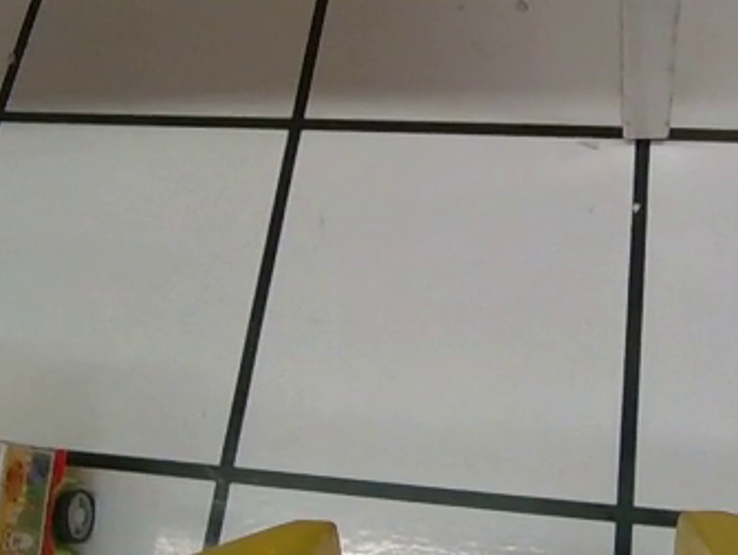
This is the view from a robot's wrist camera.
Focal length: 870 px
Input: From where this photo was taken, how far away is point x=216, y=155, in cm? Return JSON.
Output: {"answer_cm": 26.2}
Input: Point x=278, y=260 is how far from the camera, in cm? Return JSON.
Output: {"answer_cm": 24.5}
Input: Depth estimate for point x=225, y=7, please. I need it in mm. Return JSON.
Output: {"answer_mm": 279}
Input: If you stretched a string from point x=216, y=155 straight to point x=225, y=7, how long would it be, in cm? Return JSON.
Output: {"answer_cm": 5.2}
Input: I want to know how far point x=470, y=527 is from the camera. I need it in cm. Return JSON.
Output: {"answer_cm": 20.8}
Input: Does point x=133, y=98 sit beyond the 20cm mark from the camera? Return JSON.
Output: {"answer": true}
